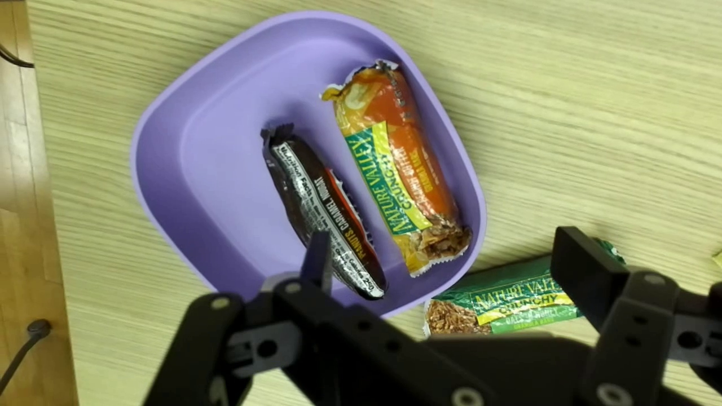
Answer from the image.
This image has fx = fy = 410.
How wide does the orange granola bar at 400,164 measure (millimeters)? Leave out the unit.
40
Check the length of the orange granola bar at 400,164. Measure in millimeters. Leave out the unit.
120
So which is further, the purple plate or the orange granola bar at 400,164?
purple plate
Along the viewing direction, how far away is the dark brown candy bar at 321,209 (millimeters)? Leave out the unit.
239
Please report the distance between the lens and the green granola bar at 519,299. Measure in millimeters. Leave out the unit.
258
